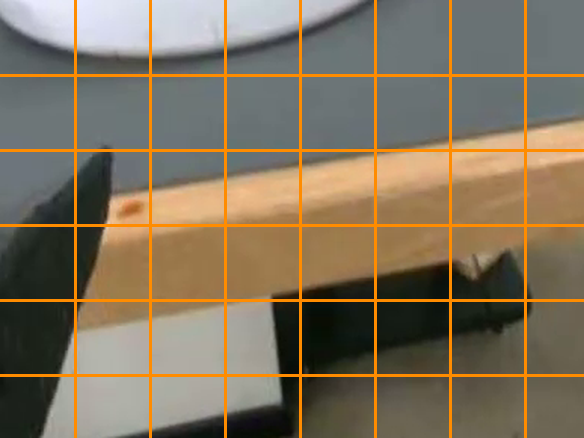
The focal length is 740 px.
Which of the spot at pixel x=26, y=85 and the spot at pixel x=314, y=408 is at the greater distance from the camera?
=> The spot at pixel x=314, y=408
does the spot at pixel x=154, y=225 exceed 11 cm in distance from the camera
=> Yes
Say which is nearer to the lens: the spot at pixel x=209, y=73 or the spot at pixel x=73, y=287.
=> The spot at pixel x=73, y=287
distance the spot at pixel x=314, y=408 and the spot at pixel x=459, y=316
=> ~27.2 cm
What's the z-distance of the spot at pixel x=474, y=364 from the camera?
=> ~122.2 cm
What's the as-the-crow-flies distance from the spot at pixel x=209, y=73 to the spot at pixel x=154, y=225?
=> ~7.2 cm
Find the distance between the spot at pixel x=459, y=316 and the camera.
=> ~123.1 cm
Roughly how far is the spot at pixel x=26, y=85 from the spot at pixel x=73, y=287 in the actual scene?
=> ~16.3 cm
